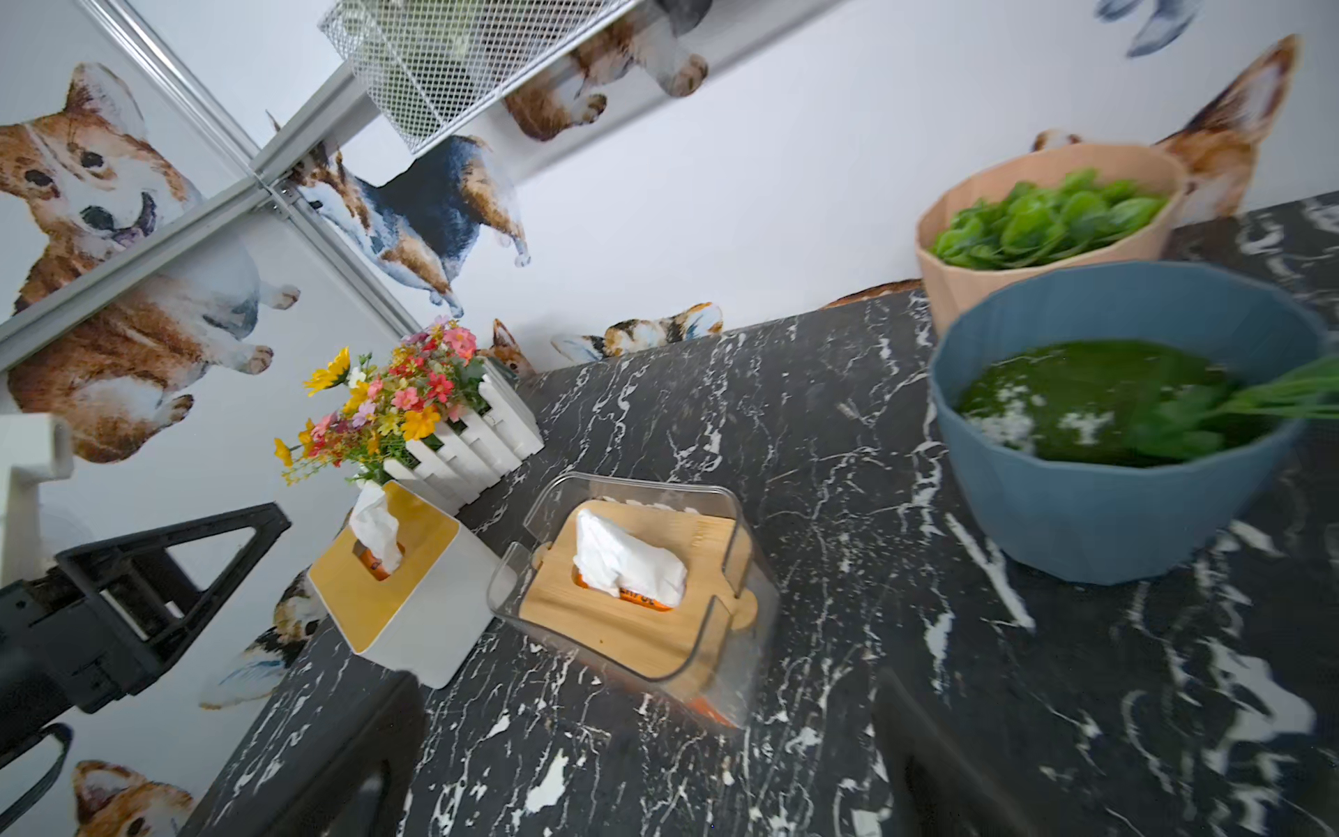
Suppose the picture is rotated 270 degrees clockwise. Is the tissue box located at (411, 620) then in the bottom or top half?
(A) bottom
(B) top
Answer: (A)
If the wrist turned the camera toward the tissue box located at (411, 620), would it be turning left or right?
(A) right
(B) left
Answer: (B)
